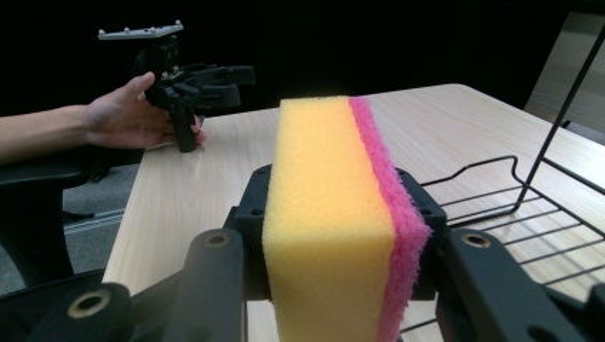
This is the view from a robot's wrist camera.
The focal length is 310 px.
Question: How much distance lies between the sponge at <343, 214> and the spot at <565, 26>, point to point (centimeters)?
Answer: 158.9 cm

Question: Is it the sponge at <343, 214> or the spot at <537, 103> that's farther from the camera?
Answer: the spot at <537, 103>

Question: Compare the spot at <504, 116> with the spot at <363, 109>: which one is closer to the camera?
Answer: the spot at <363, 109>

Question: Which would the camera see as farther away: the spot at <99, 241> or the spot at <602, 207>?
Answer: the spot at <99, 241>

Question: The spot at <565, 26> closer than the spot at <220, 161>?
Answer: no

